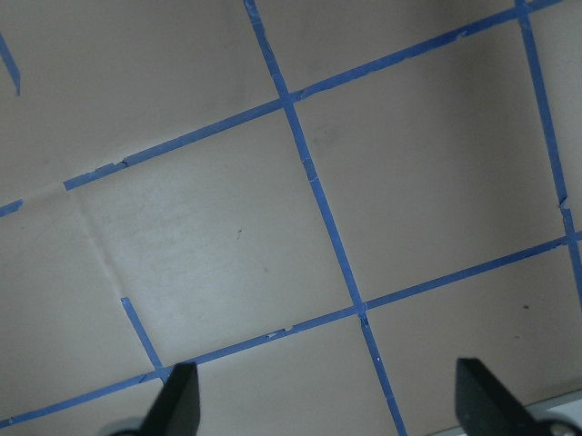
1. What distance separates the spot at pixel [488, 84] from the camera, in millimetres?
Maybe 414 millimetres.
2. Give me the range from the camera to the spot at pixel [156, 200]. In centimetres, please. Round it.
Looks like 45 centimetres.
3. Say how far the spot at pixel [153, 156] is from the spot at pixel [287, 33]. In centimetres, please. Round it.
Roughly 18 centimetres.
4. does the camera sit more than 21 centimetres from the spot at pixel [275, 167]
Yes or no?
yes
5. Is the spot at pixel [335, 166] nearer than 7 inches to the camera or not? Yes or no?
no
